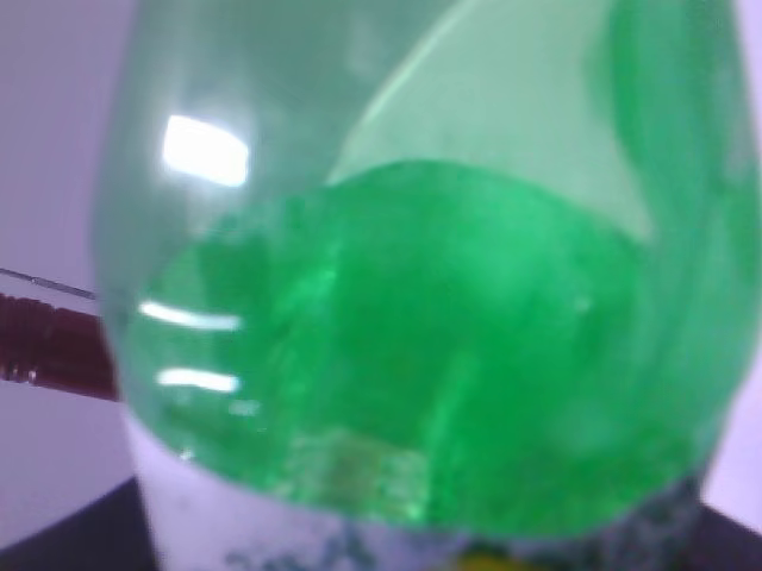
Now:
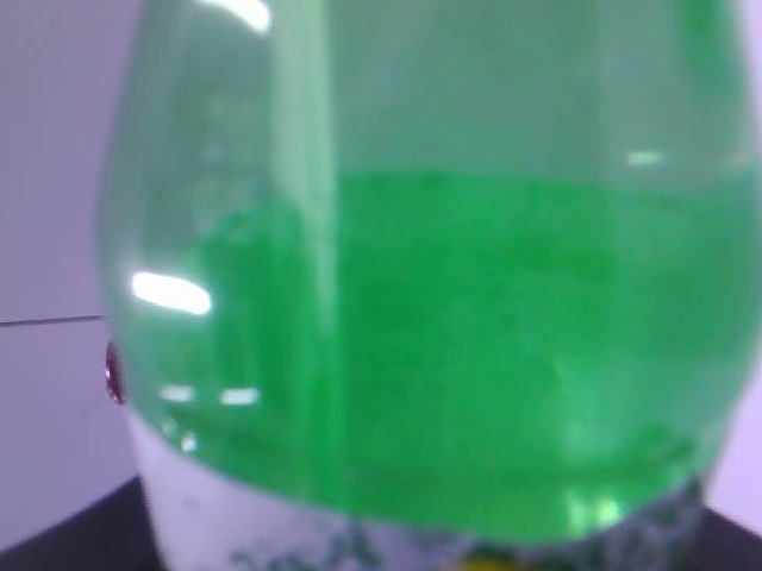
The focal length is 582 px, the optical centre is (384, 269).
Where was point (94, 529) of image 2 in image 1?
on the gripper
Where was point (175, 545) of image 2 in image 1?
on the gripper
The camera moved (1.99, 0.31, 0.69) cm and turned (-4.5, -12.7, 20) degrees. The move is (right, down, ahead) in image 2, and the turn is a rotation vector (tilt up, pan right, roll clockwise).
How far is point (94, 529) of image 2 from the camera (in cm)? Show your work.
Match in image 1: it moves with the camera, so can't triangulate
Estimated depth ≈ 6.8 cm
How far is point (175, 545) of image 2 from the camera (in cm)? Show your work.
Match in image 1: it moves with the camera, so can't triangulate
Estimated depth ≈ 6.5 cm
